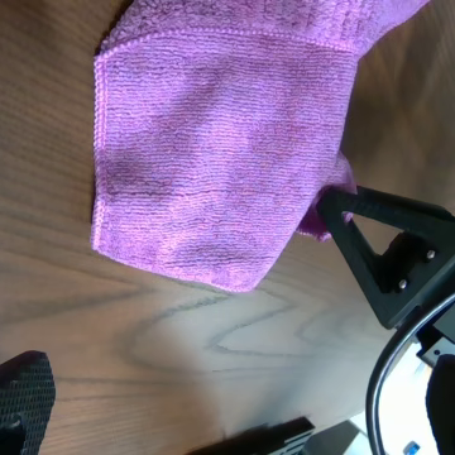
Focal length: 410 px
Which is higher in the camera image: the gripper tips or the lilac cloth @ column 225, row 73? The lilac cloth @ column 225, row 73.
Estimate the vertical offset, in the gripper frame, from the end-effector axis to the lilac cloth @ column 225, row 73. 2.0 inches up.
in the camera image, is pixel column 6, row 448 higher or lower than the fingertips Lower.
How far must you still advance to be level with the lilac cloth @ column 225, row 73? About 5.6 inches.
